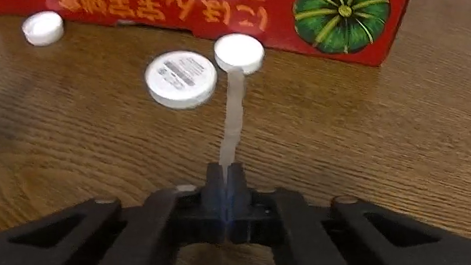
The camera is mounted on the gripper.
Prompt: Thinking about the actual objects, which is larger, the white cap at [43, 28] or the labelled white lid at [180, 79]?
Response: the labelled white lid

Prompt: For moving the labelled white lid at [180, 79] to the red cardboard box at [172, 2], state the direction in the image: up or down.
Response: up

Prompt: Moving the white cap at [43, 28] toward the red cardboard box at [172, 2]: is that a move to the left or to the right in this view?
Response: right

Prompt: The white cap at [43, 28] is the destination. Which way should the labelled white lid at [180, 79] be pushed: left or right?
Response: left

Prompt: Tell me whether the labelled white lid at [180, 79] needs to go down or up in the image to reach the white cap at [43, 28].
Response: up

